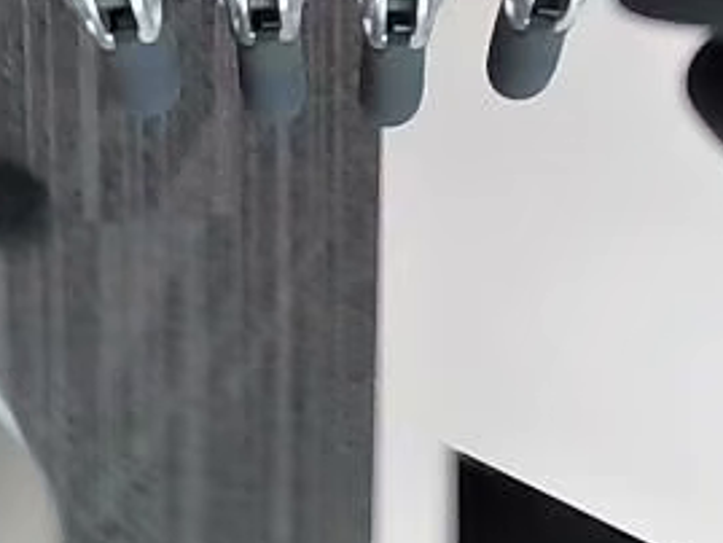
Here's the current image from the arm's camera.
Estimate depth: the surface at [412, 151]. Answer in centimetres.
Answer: 73.2 centimetres.
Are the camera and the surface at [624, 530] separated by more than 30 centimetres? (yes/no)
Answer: Yes.
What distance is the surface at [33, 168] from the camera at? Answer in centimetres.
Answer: 58.2 centimetres.
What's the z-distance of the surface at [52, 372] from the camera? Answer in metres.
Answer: 0.622 metres.
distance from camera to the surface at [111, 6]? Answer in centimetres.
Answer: 13.1 centimetres.
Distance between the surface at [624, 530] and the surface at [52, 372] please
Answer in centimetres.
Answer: 40.7 centimetres.
